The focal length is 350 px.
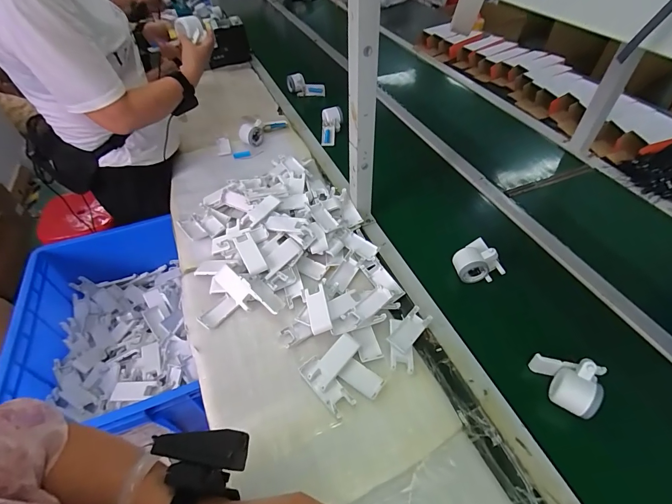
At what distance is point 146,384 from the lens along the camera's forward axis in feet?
2.393

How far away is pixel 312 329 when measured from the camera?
623 millimetres

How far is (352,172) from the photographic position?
778mm

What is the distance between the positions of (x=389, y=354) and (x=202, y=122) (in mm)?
1028

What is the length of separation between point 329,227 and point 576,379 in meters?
0.505

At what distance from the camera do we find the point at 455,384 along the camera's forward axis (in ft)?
1.911

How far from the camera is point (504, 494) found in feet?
1.576

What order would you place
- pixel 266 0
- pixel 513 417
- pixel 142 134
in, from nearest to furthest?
1. pixel 513 417
2. pixel 142 134
3. pixel 266 0

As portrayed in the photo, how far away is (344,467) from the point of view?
19.76 inches

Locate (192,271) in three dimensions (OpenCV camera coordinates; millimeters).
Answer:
(-304, 41, 742)

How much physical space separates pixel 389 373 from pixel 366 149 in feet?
1.407

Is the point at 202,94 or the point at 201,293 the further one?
the point at 202,94

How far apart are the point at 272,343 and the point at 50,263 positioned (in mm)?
693

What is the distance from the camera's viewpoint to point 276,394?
1.867ft

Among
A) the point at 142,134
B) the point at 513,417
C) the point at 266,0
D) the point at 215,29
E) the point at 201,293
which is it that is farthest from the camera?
the point at 266,0

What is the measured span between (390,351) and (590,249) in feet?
1.922

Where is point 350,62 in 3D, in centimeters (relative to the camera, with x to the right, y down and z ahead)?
(2.5, -33.2, 61.2)

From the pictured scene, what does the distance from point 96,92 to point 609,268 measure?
1.161 m

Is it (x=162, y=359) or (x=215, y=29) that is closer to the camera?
(x=162, y=359)

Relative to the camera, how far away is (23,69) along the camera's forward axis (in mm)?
673

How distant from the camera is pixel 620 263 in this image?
2.609 ft

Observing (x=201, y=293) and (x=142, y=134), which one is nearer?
(x=201, y=293)

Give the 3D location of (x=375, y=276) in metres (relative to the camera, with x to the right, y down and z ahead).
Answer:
(0.080, 0.049, 0.719)
